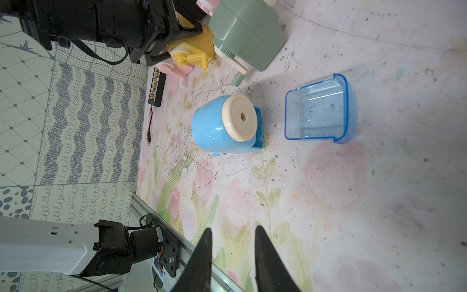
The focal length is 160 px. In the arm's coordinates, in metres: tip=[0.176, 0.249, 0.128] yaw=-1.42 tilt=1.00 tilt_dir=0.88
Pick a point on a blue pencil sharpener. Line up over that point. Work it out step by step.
Blue pencil sharpener: pixel (227, 121)
Spot straight below the gripper: (310, 211)
Gap right in the image ~ -0.040 m
Gap up in the image ~ 0.084 m
Image right, in the arm's axes = (cos(yaw), sin(yaw)) = (cos(-1.42), sin(-1.42)) = (0.150, -0.989)
Image up, in the arm's axes = (-sin(yaw), cos(yaw)) = (0.989, 0.150)
Move = gap right * image right + gap up * image up = -0.040 * (0.150, -0.989) + 0.084 * (0.989, 0.150) = (0.077, 0.052) m
Target = tip + move = (0.176, 0.249) + (0.077, 0.052) = (0.253, 0.301) m
Distance to move = sqrt(0.077**2 + 0.052**2) = 0.093 m
Lined up before moving (within 0.02 m)? 0.093 >= 0.02, so no
